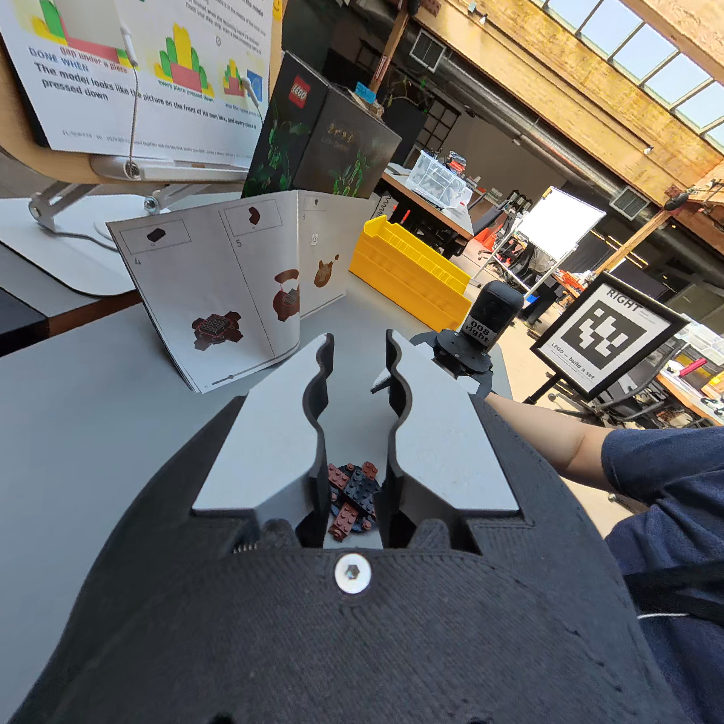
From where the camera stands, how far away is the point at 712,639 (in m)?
0.275

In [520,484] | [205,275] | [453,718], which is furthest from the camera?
[205,275]

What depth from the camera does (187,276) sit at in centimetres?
31.0

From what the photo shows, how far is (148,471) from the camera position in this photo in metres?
0.231

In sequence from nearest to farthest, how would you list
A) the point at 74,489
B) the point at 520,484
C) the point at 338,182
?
the point at 520,484, the point at 74,489, the point at 338,182

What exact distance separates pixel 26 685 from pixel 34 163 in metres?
0.299

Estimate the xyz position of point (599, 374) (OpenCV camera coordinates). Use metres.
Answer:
(0.710, 0.037, 0.909)

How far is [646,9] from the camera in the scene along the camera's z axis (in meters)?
2.819

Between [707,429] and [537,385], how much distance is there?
2.908 metres

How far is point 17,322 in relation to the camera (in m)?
0.257

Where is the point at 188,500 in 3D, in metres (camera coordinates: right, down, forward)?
(-0.037, 0.030, 0.065)

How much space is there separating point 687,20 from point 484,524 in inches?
198.99

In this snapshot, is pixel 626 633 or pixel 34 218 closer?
pixel 626 633

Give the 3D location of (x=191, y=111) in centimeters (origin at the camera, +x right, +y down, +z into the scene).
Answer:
(-16.4, -24.1, 29.1)

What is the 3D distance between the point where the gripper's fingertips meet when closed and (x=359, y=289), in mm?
522

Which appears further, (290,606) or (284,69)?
(284,69)

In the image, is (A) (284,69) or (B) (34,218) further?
(B) (34,218)

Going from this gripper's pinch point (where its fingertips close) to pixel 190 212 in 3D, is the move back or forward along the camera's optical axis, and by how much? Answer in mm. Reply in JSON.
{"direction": "forward", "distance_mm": 147}

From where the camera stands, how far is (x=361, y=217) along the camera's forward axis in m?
0.505

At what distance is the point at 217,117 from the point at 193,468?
1.288 feet

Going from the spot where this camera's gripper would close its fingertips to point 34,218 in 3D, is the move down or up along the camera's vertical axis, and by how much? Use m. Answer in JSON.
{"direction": "up", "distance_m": 0.143}

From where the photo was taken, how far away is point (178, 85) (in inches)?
10.78

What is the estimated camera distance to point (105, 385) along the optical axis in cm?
25.8

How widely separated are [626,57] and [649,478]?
7.697 metres

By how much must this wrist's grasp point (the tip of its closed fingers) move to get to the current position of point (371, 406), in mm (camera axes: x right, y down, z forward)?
(14, 75, 260)

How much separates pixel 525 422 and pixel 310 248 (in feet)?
1.377

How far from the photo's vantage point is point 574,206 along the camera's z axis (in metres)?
3.463
